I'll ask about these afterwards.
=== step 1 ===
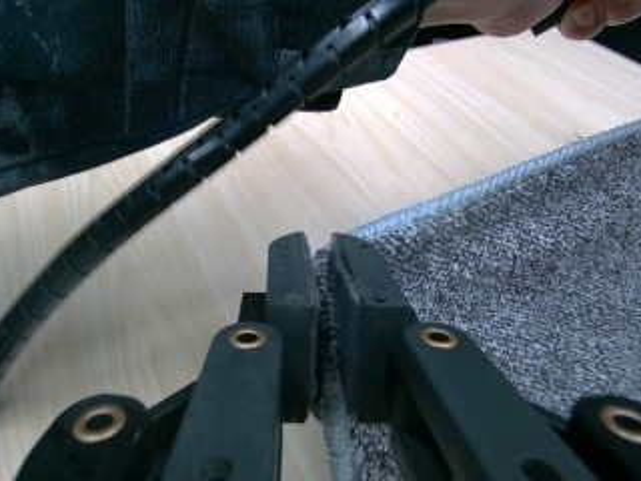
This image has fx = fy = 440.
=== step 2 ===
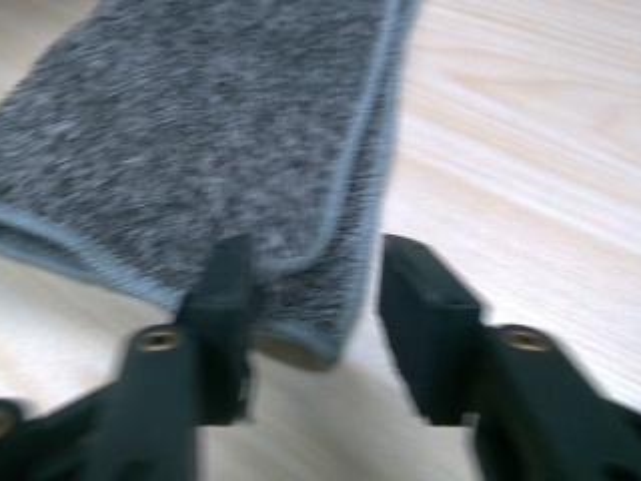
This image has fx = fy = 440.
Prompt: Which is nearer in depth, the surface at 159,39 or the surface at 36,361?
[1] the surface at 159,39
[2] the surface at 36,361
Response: 2

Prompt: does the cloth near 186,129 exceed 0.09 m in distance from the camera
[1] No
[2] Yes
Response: 2

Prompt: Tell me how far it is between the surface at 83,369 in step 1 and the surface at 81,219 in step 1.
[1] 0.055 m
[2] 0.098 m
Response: 2

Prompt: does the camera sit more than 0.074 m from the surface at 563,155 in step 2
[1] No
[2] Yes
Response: 2

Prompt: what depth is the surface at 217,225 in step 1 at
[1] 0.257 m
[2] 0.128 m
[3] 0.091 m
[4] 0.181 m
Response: 1

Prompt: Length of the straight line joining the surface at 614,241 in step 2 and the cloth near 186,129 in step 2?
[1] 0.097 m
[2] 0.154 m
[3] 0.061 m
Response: 2

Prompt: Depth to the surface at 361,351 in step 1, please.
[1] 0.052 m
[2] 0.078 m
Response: 2

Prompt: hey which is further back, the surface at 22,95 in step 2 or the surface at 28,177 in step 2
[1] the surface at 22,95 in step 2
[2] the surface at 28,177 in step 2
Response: 1

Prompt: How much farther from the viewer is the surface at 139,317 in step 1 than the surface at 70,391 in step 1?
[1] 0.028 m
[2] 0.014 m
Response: 1

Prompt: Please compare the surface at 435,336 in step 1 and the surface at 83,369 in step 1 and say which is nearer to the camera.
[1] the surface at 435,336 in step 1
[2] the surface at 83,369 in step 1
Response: 1

